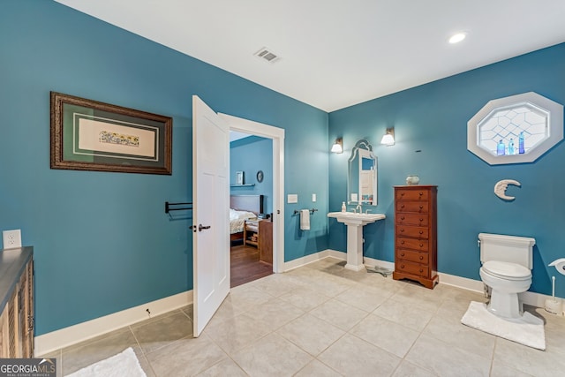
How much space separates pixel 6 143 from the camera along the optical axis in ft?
5.67

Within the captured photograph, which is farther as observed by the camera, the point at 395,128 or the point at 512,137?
the point at 395,128

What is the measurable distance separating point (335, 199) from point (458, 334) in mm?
2676

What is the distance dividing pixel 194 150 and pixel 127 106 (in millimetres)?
845

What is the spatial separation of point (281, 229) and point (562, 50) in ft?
12.6

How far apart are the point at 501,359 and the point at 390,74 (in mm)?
3148

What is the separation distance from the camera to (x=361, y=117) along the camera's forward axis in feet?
13.4

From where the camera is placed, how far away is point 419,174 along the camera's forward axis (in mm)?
3453

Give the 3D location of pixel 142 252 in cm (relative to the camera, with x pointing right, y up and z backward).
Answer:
(-140, -64, -234)

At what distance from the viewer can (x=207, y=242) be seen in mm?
2340

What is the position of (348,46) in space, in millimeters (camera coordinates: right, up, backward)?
(712, 1538, -2523)

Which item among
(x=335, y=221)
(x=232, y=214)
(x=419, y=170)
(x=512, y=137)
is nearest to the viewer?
(x=512, y=137)

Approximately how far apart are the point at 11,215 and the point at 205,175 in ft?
4.66

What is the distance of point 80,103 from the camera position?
2.01 metres

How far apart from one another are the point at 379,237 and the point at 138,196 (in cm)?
348

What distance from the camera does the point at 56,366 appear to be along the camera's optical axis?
1.69 metres

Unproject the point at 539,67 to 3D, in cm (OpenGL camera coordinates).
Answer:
(284, 133, -257)

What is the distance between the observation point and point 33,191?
1.82m

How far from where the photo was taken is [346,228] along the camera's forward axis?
430 cm

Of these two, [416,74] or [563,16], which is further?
[416,74]

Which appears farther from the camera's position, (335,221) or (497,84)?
(335,221)

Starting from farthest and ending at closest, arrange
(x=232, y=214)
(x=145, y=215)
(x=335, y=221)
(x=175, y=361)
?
(x=232, y=214)
(x=335, y=221)
(x=145, y=215)
(x=175, y=361)

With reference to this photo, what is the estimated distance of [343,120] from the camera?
4.36m
